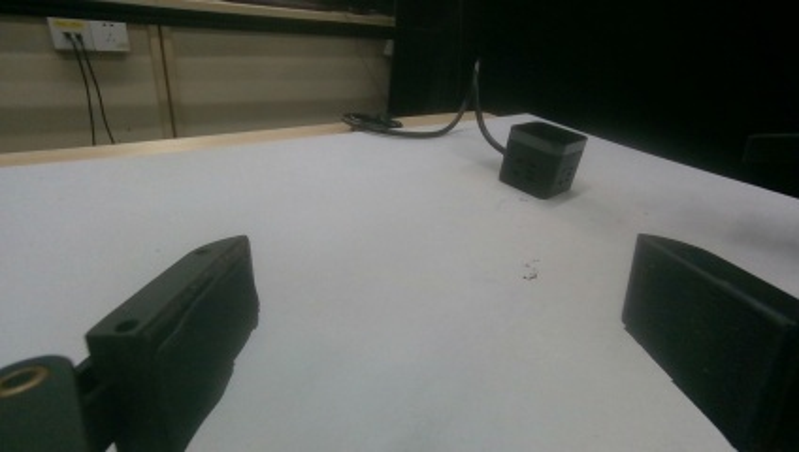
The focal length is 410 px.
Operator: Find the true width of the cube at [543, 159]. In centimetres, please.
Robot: Close to 7.5 centimetres.
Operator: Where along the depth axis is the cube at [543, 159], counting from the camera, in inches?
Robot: Somewhere near 15.0 inches.
